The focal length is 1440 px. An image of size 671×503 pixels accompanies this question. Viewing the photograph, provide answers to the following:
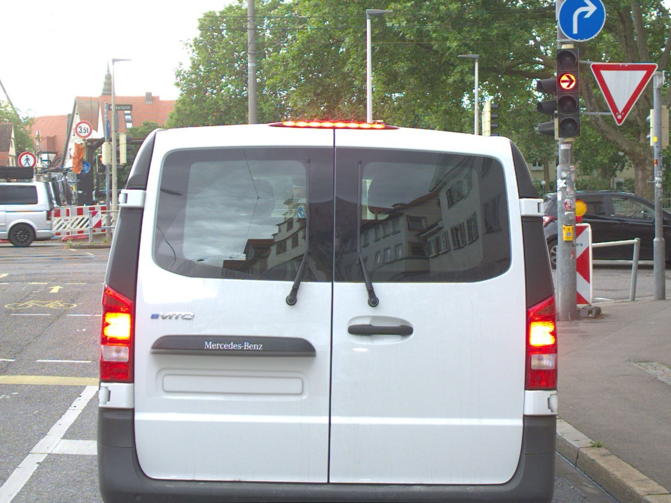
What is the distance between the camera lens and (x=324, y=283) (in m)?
5.49

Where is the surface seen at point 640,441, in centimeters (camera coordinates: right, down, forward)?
(190, 118, 899)

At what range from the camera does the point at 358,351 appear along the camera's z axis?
17.8 ft

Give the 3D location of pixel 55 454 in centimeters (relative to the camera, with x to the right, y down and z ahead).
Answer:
(-174, 126, 892)

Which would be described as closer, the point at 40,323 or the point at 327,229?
the point at 327,229

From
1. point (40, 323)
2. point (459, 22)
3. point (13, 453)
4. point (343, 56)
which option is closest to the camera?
point (13, 453)

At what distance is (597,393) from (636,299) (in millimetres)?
11621

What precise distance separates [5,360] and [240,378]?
8487 millimetres

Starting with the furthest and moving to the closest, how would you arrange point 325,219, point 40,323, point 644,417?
point 40,323 → point 644,417 → point 325,219

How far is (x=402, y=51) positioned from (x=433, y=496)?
1559 inches

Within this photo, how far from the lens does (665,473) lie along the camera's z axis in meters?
8.01

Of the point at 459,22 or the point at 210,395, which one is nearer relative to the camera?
the point at 210,395

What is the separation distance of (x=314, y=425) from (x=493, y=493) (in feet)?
2.40

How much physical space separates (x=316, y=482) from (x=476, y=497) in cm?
61

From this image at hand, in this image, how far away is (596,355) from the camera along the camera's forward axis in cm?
1414

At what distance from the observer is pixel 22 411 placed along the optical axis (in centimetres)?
1056

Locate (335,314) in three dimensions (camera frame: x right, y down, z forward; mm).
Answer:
(-1, 236, 5427)

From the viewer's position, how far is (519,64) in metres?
48.9

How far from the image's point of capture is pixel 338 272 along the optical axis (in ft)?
18.0

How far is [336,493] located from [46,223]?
36.8 m

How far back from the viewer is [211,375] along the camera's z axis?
5479mm

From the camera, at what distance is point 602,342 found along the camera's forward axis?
609 inches

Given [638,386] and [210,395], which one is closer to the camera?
[210,395]
